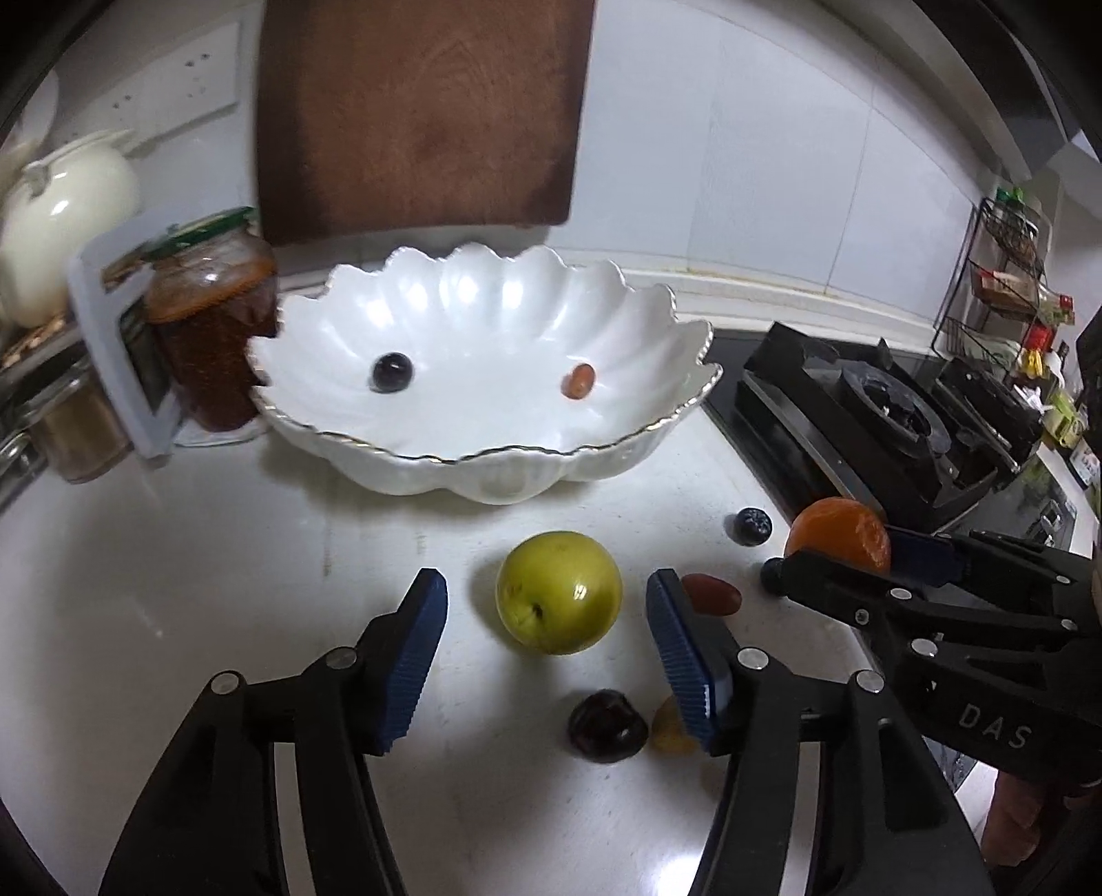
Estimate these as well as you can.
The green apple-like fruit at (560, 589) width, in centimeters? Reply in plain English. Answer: Edge to edge, the green apple-like fruit at (560, 589) spans 4.6 centimeters.
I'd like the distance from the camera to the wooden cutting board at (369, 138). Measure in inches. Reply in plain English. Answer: Relative to the camera, the wooden cutting board at (369, 138) sits at a depth of 9.0 inches.
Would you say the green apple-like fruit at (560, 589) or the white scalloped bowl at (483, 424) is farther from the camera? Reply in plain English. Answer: Seen from the camera, of the green apple-like fruit at (560, 589) and the white scalloped bowl at (483, 424) the further one is the white scalloped bowl.
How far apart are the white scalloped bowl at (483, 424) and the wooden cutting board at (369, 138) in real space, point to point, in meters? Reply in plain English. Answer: In the real scene, the white scalloped bowl at (483, 424) and the wooden cutting board at (369, 138) are separated by 0.246 meters, point to point.
